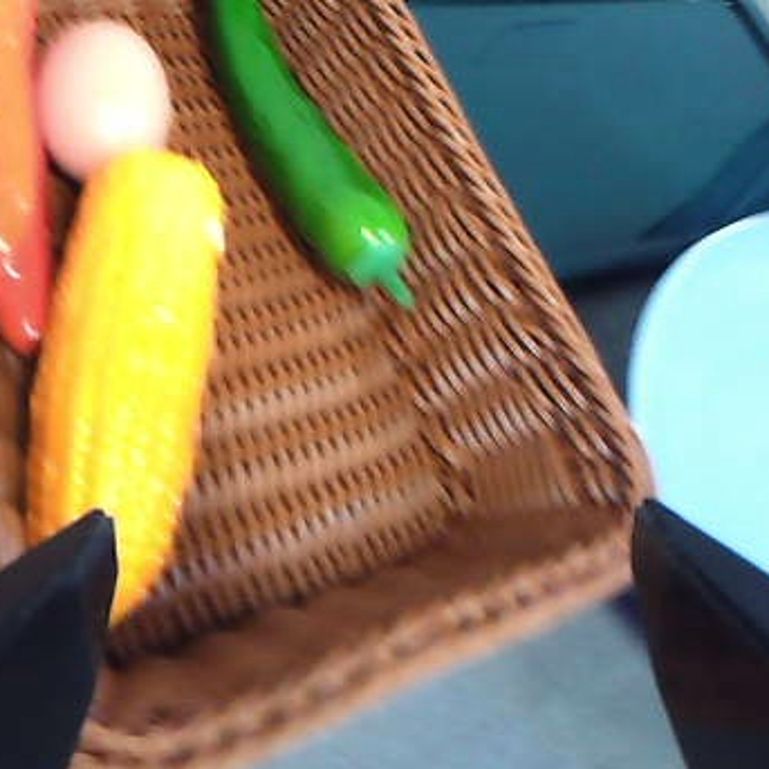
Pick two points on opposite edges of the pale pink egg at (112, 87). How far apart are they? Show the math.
Real size ≈ 4.4 cm
Edges: (39, 119), (162, 66)
Size in the image = sqrt((162 - 39)^2 + (119 - 66)^2) = 134 px
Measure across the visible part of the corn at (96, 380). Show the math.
Real size ≈ 4.6 cm
Edges: (37, 370), (202, 398)
Size in the image = sqrt((202 - 37)^2 + (398 - 370)^2) = 167 px
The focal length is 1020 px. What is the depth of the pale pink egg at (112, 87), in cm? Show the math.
Distance = focal length * real size / size in the image = 1020 * 4.4 / 134 = 33.5 cm
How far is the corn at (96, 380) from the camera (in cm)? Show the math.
Distance = focal length * real size / size in the image = 1020 * 4.6 / 167 = 28.1 cm
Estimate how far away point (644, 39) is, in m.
0.540
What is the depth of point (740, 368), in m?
0.436
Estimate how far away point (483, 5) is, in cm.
50.3
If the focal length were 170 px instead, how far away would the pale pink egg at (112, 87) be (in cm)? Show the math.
Distance = focal length * real size / size in the image = 170 * 4.4 / 134 = 5.6 cm
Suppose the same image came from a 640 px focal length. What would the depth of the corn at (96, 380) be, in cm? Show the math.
Distance = focal length * real size / size in the image = 640 * 4.6 / 167 = 17.6 cm
